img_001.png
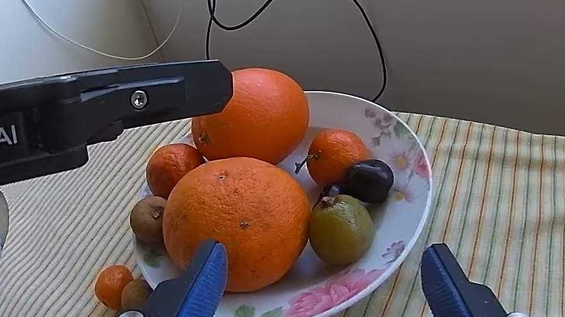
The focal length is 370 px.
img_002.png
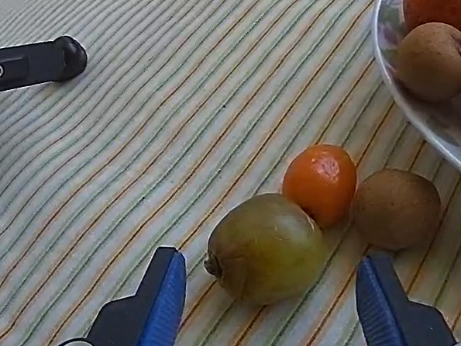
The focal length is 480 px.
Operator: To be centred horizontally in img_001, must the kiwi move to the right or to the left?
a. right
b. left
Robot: a
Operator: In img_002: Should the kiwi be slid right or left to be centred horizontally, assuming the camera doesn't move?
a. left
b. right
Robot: a
